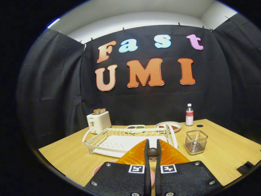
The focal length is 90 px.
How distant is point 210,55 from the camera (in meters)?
0.627

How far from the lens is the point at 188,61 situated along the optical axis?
0.711 metres

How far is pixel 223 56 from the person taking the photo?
1.796 feet

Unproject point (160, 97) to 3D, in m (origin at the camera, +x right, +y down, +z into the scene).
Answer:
(0.263, -0.005, 0.796)

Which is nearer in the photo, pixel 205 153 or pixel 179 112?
pixel 205 153

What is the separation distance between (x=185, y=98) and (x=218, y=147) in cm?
58.3

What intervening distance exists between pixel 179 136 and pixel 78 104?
1.068m

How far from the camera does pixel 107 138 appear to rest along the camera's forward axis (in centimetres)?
52.3

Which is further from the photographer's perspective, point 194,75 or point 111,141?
point 194,75

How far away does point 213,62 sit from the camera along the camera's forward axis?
61.5 cm

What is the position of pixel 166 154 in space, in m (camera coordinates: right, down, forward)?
(0.038, 0.076, 0.087)

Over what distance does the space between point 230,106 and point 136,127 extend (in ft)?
3.231

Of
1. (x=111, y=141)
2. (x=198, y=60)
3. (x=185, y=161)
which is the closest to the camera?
(x=185, y=161)

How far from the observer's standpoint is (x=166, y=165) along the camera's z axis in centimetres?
6.0

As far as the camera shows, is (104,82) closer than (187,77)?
No

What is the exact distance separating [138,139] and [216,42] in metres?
1.381

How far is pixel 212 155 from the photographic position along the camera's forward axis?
0.188 meters

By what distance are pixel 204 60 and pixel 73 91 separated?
1480mm

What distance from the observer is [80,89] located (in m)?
1.066

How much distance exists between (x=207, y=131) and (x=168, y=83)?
0.553 metres

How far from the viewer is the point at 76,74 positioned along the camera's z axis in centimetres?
103.3

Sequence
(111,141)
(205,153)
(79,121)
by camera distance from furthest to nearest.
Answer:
1. (79,121)
2. (111,141)
3. (205,153)

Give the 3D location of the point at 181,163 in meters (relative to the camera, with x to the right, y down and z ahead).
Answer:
(0.042, 0.070, 0.057)
